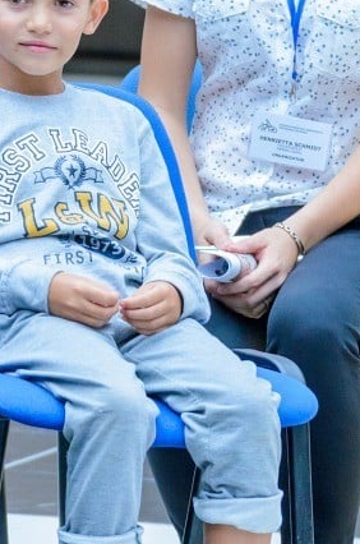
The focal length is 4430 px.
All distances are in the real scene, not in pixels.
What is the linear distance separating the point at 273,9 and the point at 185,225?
43 cm

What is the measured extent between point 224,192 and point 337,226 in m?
0.18

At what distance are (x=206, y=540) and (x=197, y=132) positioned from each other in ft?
3.08

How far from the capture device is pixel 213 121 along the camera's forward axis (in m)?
5.33

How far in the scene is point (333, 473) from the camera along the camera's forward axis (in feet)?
15.8

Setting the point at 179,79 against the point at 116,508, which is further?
the point at 179,79

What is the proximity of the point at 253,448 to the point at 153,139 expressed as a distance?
22.7 inches

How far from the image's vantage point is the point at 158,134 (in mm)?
4907

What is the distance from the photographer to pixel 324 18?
5180 mm

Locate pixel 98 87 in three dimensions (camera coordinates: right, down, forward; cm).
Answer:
(-9, -21, 502)

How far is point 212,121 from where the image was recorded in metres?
5.34

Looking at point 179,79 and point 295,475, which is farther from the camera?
point 179,79

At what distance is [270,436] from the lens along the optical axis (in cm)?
443

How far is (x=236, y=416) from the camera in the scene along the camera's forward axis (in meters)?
4.40

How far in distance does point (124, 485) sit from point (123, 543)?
0.06 metres

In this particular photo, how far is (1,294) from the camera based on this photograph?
14.9ft

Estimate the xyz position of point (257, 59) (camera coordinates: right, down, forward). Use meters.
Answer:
(0.09, -0.25, 5.25)

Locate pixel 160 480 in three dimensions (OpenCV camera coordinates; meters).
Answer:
(-0.02, 0.24, 5.09)

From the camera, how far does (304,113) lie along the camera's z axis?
526 cm

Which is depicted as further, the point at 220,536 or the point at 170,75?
the point at 170,75

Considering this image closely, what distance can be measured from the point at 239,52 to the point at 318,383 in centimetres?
61
